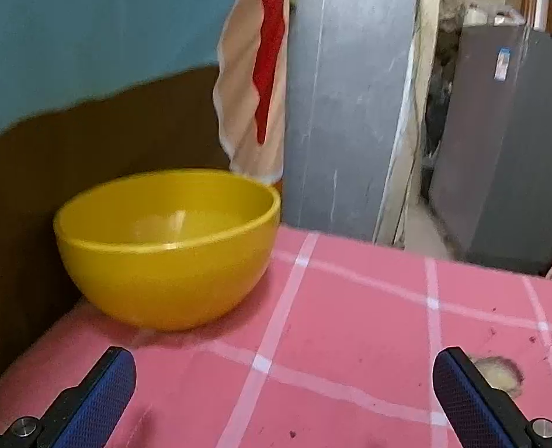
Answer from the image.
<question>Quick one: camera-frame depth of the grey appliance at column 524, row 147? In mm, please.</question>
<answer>around 852 millimetres</answer>
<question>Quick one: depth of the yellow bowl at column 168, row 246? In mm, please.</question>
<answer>around 145 millimetres</answer>
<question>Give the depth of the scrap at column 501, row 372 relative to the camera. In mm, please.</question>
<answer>around 167 millimetres</answer>
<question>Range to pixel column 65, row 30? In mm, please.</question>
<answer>around 110 millimetres</answer>
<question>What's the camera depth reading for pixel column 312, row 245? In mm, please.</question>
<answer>around 289 millimetres</answer>
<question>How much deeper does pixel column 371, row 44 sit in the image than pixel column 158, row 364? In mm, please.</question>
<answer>around 364 millimetres</answer>
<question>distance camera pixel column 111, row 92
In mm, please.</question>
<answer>around 175 millimetres</answer>
